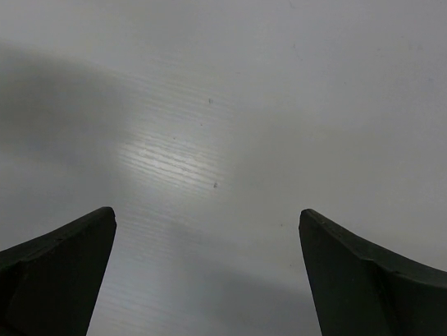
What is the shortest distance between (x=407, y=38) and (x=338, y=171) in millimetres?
109

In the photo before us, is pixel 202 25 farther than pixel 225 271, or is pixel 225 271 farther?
pixel 202 25

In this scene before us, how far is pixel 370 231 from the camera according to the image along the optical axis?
21.8 cm

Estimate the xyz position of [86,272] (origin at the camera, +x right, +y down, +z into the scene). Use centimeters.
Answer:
(-5.1, 3.9, 11.7)

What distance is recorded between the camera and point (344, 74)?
233 millimetres

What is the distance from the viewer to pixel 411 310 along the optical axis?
6.4 cm

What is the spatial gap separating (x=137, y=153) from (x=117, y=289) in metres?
0.099

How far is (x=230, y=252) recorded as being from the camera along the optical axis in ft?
0.732

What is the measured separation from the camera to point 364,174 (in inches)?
8.79

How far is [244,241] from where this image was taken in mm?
223

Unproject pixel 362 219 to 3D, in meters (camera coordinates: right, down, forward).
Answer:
(0.095, 0.035, 0.220)

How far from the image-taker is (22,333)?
79 millimetres

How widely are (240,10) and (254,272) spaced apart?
19.3cm

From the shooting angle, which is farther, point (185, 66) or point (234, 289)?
point (185, 66)

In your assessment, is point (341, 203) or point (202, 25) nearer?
point (341, 203)

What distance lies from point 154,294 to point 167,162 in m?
0.093

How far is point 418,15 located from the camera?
0.235 metres
